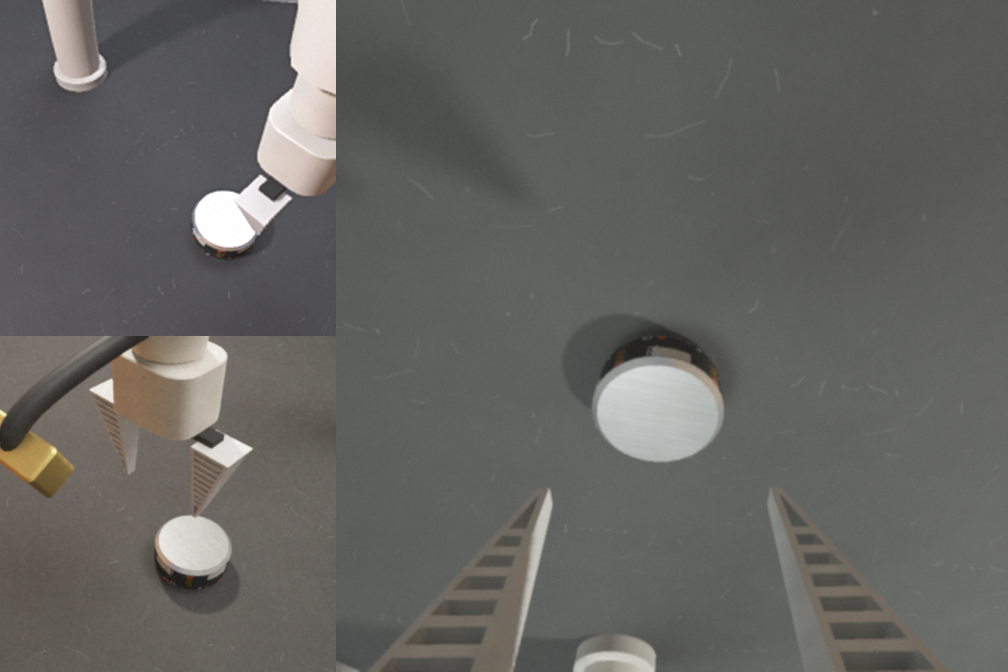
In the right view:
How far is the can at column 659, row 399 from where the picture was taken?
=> 256 mm
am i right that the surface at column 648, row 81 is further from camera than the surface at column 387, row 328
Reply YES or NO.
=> NO
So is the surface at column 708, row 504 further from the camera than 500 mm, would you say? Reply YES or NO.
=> NO
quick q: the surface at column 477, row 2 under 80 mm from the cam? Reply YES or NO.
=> NO
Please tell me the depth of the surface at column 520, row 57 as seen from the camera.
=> 203 mm
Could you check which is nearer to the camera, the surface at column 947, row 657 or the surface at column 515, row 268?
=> the surface at column 515, row 268
